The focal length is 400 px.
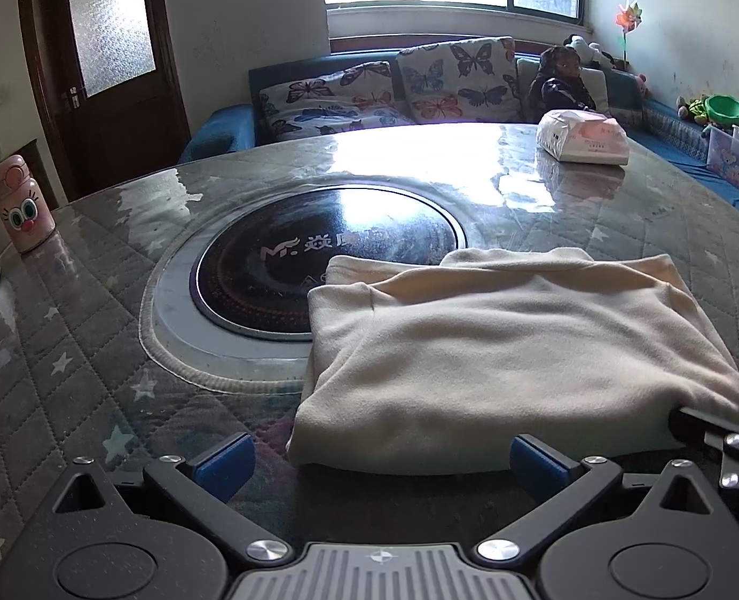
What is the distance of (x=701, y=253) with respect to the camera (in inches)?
11.64

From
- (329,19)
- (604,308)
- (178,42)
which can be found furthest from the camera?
(329,19)

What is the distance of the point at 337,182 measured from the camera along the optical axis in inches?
17.15

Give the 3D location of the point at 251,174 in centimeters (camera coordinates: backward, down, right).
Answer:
(-48.3, -16.4, -15.2)

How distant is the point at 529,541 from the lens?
0.057 m

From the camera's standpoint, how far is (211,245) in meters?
0.355

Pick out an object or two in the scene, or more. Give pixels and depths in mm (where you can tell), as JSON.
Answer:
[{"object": "black hotplate disc", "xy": [327, 247]}, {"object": "pink cartoon bottle", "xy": [20, 212]}, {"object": "quilted round table", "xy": [61, 338], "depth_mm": 267}, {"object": "seated child", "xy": [563, 79], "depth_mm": 1544}, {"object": "cream garment", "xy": [515, 354], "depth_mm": 191}]

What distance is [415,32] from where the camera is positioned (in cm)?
212.8

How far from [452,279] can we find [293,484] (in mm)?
154

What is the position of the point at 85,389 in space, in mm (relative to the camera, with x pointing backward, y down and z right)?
(-222, 57, -201)

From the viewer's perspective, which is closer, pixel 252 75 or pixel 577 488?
pixel 577 488

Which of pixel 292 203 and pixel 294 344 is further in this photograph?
pixel 292 203

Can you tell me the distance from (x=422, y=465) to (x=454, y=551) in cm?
10.4

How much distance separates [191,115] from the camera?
5.587 ft

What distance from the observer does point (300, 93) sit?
1576 mm

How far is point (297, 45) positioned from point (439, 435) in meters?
2.010

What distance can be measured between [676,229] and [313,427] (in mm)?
418

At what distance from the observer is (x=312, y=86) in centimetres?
157.3
